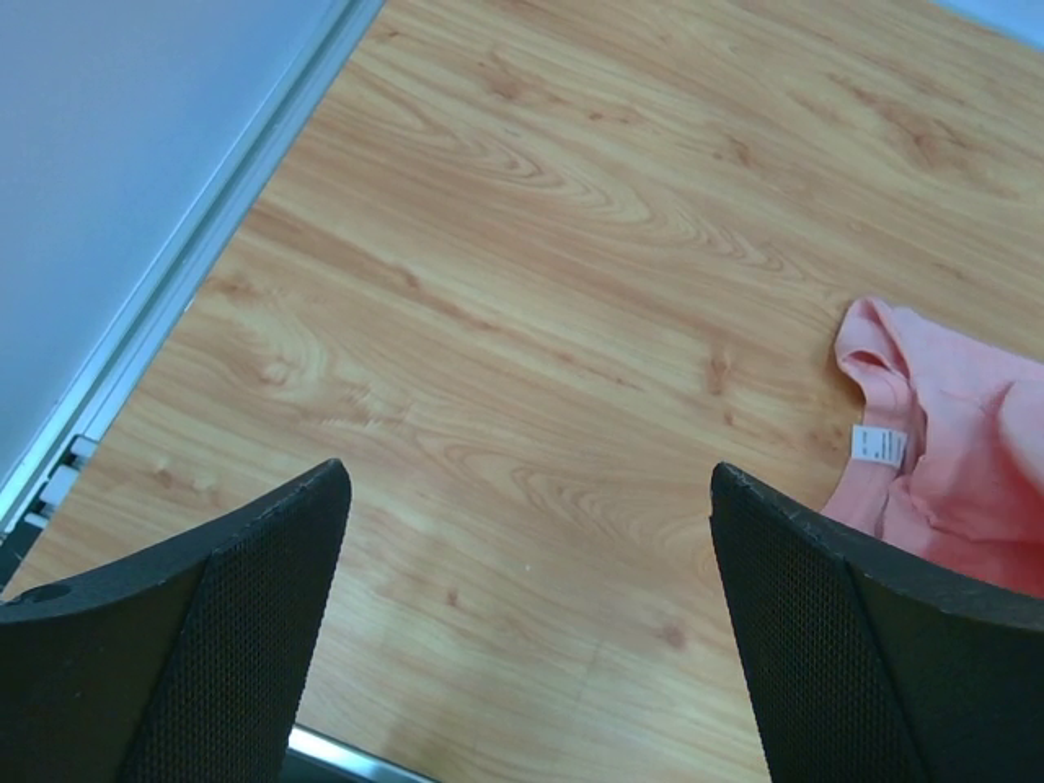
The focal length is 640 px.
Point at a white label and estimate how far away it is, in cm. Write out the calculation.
Position in the image: (875, 444)
Endpoints: (852, 440), (904, 450)
Span in the image = sqrt((904 - 852)^2 + (450 - 440)^2) = 53 px
Actual span ≈ 3.4 cm
Depth = focal length * actual span / span in the image = 640 * 3.4 / 53 = 41.1 cm
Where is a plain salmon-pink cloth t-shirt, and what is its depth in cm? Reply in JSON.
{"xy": [958, 498], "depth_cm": 39.7}
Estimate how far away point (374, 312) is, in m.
0.400
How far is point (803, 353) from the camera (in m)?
0.438
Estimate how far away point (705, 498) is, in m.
0.398
